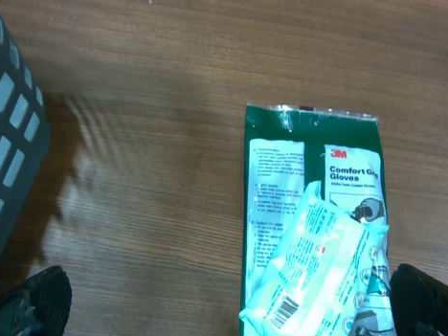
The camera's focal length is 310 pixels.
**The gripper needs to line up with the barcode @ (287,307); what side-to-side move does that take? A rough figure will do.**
4cm to the right.

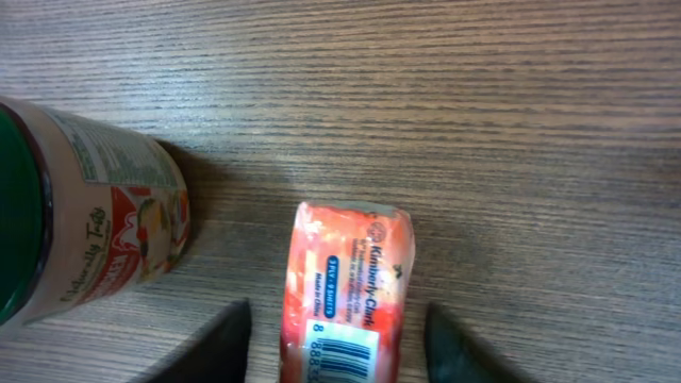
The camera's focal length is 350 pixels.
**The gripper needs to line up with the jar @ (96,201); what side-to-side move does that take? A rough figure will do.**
7cm to the left.

